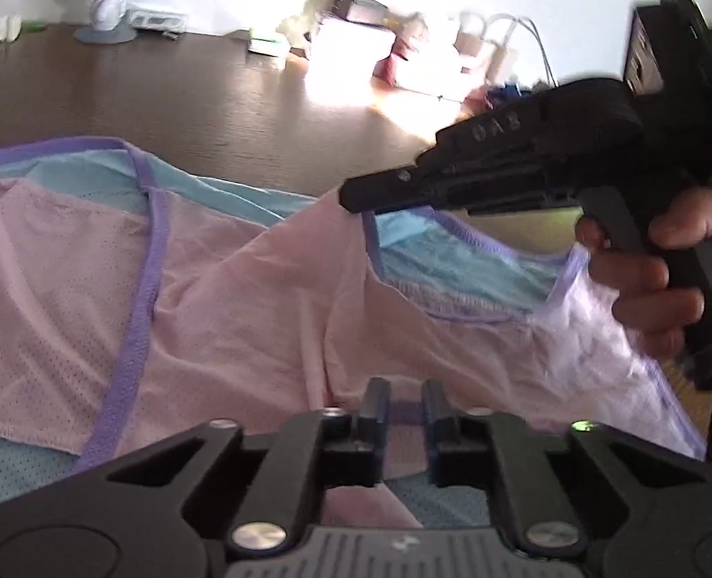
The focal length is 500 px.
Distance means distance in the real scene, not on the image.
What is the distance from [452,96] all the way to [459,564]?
641mm

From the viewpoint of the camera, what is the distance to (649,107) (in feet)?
0.523

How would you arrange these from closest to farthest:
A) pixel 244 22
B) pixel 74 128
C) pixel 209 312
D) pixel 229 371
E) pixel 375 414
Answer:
pixel 375 414, pixel 229 371, pixel 209 312, pixel 74 128, pixel 244 22

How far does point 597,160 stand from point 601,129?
20mm

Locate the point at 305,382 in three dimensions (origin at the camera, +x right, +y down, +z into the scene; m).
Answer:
(-0.022, 0.040, 0.214)

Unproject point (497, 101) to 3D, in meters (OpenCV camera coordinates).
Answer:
(0.187, -0.252, 0.627)

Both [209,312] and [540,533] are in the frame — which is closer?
[540,533]

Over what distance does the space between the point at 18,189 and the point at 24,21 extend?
463 millimetres

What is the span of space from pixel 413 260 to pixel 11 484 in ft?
0.809

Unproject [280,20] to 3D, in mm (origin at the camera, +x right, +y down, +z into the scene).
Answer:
(-111, -364, 615)

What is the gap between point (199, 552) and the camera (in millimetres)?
56

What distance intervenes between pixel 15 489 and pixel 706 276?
0.885 ft

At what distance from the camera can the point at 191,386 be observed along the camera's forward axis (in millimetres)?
194

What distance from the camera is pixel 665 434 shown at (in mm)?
249

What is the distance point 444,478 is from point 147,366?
0.475 feet

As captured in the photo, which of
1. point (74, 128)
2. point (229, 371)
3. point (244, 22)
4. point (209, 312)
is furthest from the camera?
point (244, 22)

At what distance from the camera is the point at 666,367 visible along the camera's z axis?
296 mm

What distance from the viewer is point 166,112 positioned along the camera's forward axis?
1.277 feet

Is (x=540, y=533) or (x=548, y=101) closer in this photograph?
(x=540, y=533)

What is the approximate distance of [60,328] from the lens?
0.647ft

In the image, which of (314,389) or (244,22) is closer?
(314,389)

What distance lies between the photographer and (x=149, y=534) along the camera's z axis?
5.9 centimetres

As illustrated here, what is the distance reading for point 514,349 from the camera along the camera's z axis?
0.897 feet
